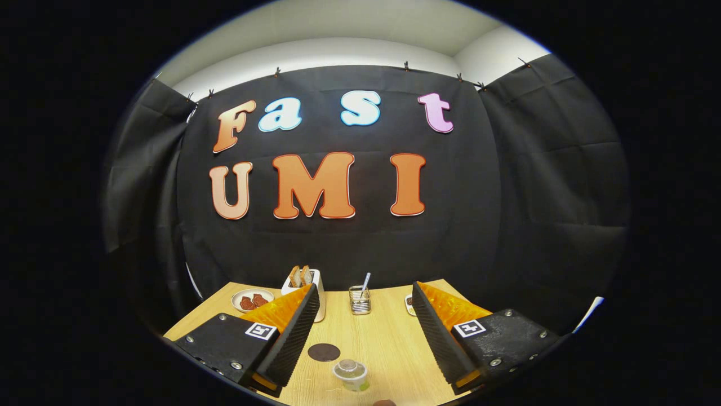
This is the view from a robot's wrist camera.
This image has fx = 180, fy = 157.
Q: Estimate the real-world distance between pixel [308, 86] and the white utensil at pixel [366, 281]. Answer in centimeters. Reply in plain English.
A: Going straight from pixel [308, 86] to the white utensil at pixel [366, 281] covers 103.3 centimeters.
Q: What's the camera's distance to the white utensil at pixel [366, 281]? Answer in centimeters. Reply in plain English.
A: In camera coordinates, the white utensil at pixel [366, 281] has a depth of 61.2 centimeters.
Q: Less than 110 centimeters between the lens and pixel [308, 86]?
A: yep
Q: Can you tell how far pixel [433, 313] is from the camera? Answer in centimeters. Reply in plain English.
A: The camera is separated from pixel [433, 313] by 9.1 centimeters.
Q: Determine whether pixel [439, 286] is positioned at a distance of less than 100 centimeters from the camera.
A: yep
Q: What's the range from the camera to pixel [231, 126]? Answer in centimeters. Reply in plain English.
A: The camera sees pixel [231, 126] at a depth of 66.2 centimeters.
